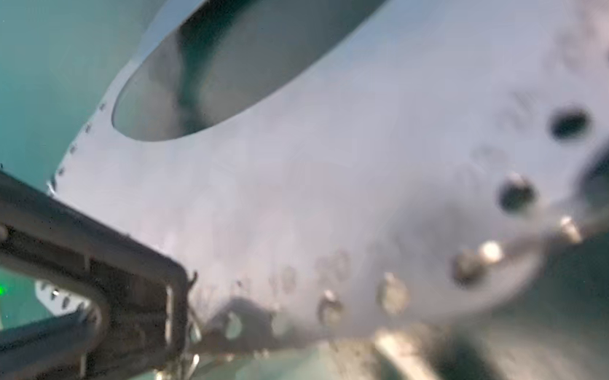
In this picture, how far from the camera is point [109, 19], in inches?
7.9 inches
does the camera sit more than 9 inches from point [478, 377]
nope
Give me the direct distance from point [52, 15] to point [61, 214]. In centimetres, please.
22.4 centimetres
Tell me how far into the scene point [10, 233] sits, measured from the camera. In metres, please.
0.065 metres
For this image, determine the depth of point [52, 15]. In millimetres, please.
242 millimetres
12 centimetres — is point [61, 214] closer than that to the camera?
yep
